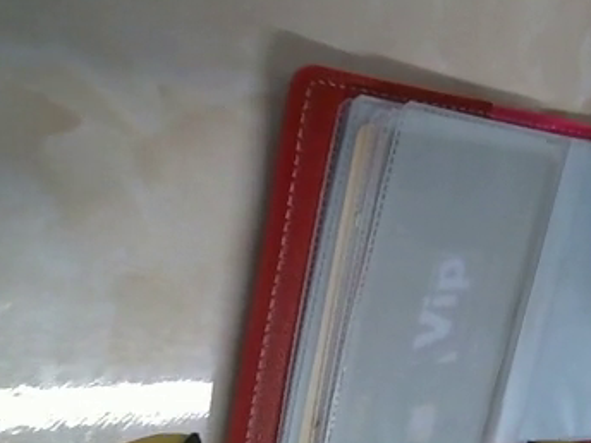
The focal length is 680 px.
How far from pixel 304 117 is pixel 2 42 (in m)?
0.058

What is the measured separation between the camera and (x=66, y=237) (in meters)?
0.138

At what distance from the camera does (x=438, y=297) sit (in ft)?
0.562

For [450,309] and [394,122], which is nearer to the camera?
[394,122]

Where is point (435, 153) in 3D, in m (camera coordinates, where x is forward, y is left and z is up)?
(0.159, -0.033, 0.016)

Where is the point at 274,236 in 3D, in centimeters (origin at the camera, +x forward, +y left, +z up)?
(15.1, 0.4, -0.3)

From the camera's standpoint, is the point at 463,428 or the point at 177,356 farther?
the point at 463,428

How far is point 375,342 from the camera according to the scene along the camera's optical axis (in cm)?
16.6

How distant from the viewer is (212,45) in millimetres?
140

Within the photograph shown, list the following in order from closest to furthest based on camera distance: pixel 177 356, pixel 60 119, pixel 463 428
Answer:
1. pixel 60 119
2. pixel 177 356
3. pixel 463 428

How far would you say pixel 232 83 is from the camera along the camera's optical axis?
5.67 inches

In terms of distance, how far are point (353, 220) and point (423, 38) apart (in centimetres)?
4.8

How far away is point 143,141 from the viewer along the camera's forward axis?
0.139 m

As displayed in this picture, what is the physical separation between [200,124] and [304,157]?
0.023 m

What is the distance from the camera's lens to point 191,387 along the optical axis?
0.158 meters

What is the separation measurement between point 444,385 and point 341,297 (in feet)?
0.147

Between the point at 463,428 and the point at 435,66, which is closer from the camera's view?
the point at 435,66

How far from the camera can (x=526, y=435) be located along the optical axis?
0.203m

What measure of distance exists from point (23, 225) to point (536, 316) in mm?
136

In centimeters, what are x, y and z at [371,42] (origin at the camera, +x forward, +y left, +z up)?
(15.5, -1.8, 4.1)

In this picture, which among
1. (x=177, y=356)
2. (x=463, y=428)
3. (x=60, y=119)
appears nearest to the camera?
(x=60, y=119)

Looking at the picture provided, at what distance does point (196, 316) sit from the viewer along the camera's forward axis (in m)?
0.154

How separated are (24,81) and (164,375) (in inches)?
2.70
